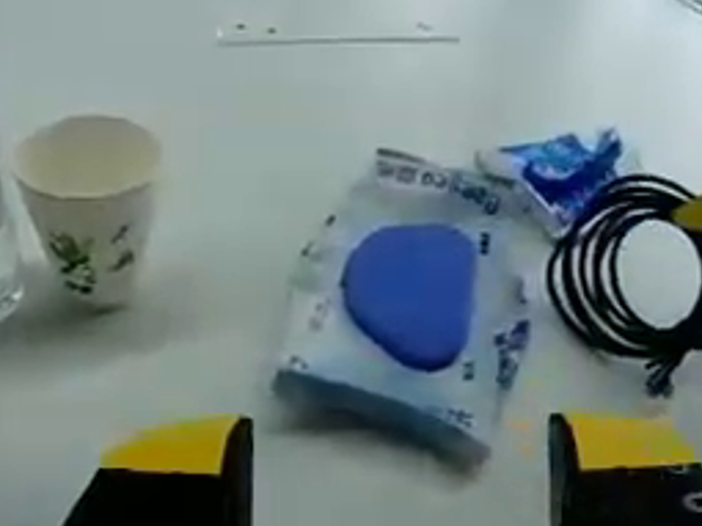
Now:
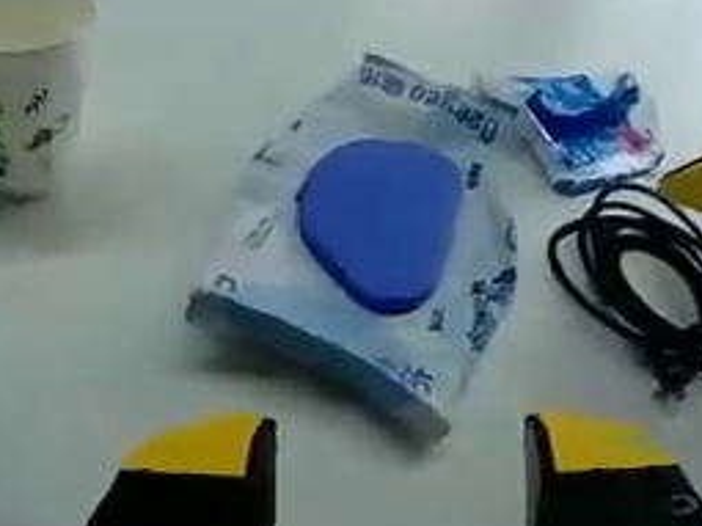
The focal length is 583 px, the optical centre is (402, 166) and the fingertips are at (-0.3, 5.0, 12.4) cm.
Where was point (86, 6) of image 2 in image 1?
[151, 146]
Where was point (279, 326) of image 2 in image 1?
[345, 390]
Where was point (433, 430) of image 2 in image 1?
[476, 457]
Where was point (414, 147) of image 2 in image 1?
[431, 227]
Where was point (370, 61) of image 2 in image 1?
[383, 155]
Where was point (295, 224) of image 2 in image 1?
[344, 306]
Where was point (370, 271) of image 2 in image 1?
[411, 337]
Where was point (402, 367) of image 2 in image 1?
[446, 410]
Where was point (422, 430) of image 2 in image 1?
[467, 458]
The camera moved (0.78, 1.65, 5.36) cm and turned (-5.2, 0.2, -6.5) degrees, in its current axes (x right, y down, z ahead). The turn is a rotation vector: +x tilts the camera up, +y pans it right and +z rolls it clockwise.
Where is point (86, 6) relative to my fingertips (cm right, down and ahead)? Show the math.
Match in image 1: (151, 146)
Lens distortion: too large to triangulate
Depth ≈ 19.9 cm
Right of the camera ≈ -12.4 cm
Down from the camera ≈ -6.3 cm
From the fingertips = (right, down, depth) - fingertips = (-12.4, -6.3, 19.9) - (-0.3, 5.0, 12.4) = (-12.1, -11.3, 7.5) cm
Between the fingers? no
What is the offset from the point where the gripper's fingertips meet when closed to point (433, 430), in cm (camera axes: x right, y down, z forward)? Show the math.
Match in image 1: (476, 457)
Lens distortion: too large to triangulate
Depth ≈ 19.2 cm
Right of the camera ≈ 1.1 cm
Down from the camera ≈ 9.4 cm
From the fingertips = (right, down, depth) - fingertips = (1.1, 9.4, 19.2) - (-0.3, 5.0, 12.4) = (1.4, 4.4, 6.8) cm
Between the fingers? no
